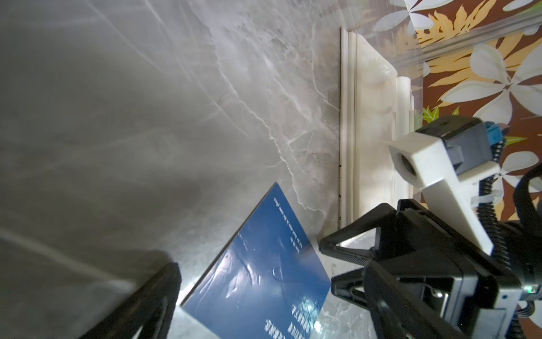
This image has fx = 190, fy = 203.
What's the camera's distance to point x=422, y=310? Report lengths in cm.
6.4

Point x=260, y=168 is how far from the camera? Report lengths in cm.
13.9

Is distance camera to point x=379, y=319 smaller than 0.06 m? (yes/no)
no

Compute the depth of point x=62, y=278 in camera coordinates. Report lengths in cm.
7.1

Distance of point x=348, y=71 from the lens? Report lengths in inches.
8.9

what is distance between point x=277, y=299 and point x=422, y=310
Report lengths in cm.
11.4

